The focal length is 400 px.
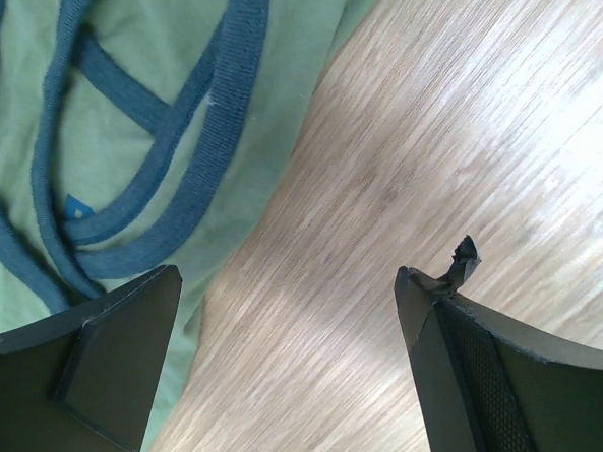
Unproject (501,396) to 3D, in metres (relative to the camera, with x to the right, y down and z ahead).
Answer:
(0.039, 0.033, 0.077)

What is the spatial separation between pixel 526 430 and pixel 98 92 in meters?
0.208

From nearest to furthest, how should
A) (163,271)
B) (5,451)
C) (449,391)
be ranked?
(5,451) < (449,391) < (163,271)

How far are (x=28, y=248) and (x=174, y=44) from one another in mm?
135

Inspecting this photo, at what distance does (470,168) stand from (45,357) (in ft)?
0.506

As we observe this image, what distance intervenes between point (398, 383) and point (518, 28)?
6.26 inches

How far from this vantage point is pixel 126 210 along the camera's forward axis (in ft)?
0.648

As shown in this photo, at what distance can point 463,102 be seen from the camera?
6.20 inches

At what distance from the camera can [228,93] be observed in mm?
159

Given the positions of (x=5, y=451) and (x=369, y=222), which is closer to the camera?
(x=5, y=451)

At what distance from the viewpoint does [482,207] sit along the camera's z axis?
0.538ft

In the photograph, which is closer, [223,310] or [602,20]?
[602,20]

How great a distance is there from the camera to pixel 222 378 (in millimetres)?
223

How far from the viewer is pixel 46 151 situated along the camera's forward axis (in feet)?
0.640

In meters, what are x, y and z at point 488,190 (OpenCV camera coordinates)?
(0.076, -0.014, 0.162)

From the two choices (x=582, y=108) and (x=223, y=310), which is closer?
(x=582, y=108)

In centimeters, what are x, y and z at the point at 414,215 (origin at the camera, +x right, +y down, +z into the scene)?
(4.9, -0.4, 17.3)

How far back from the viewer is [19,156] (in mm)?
200

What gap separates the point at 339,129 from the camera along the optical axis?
0.173m

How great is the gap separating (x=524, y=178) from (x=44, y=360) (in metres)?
0.165

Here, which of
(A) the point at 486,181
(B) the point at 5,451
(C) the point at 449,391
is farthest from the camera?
(A) the point at 486,181

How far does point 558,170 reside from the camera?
0.502ft

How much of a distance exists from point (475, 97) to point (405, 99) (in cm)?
2.6
